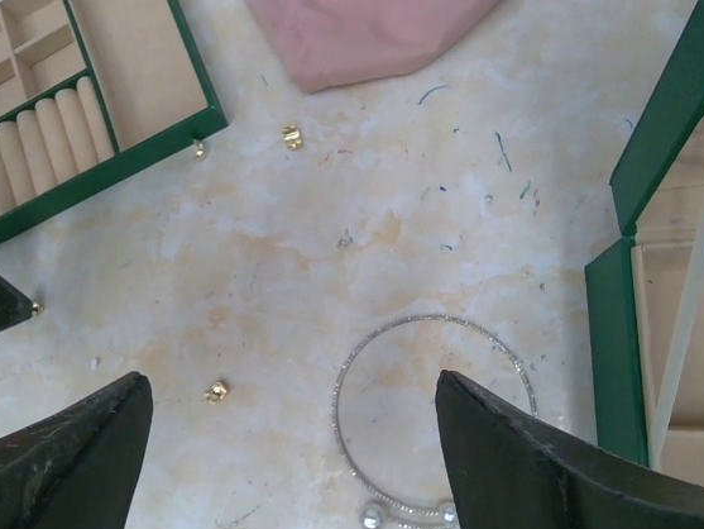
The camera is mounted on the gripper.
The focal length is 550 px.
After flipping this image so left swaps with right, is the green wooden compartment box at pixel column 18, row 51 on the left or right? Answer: right
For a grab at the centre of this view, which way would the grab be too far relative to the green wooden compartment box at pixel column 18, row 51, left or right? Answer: right
